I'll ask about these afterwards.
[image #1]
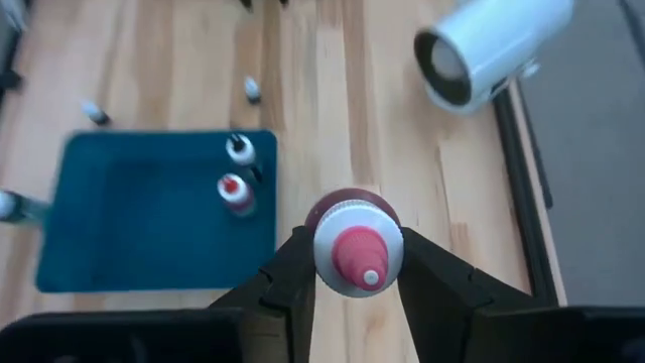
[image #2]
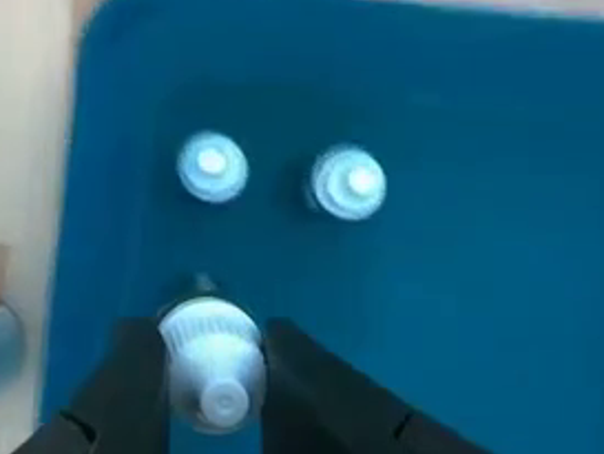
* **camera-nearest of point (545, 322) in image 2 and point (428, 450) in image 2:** point (428, 450) in image 2
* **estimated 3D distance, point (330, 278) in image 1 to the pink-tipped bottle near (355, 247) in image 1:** 14 millimetres
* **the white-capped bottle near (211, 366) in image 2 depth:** 95 millimetres
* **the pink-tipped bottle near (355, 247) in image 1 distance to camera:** 87 millimetres
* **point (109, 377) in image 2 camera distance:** 81 millimetres
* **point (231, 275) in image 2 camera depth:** 226 millimetres
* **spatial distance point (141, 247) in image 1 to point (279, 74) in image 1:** 313 millimetres
